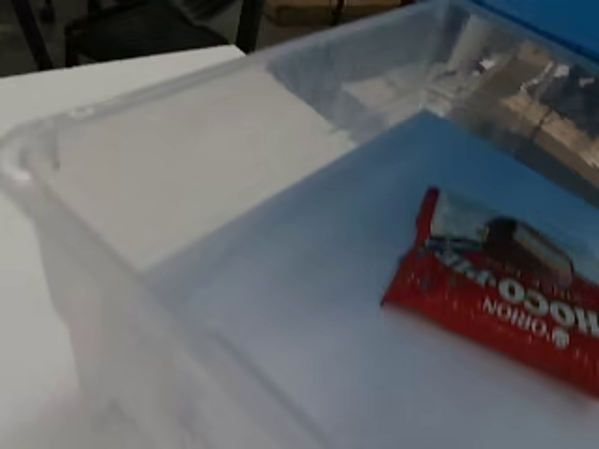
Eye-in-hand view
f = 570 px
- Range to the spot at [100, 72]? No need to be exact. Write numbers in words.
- sixty centimetres
